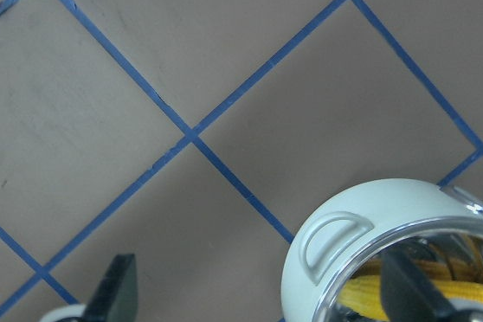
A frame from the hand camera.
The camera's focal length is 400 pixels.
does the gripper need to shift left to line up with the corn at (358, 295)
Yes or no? No
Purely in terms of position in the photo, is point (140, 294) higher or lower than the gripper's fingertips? In the photo, point (140, 294) appears lower than the gripper's fingertips.
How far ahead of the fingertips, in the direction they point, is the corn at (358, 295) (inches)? About 9.2 in, forward only.
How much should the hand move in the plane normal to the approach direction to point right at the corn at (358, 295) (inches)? It's 4.9 in to the right and 5.9 in down.
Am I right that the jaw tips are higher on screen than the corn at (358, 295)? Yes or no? Yes.
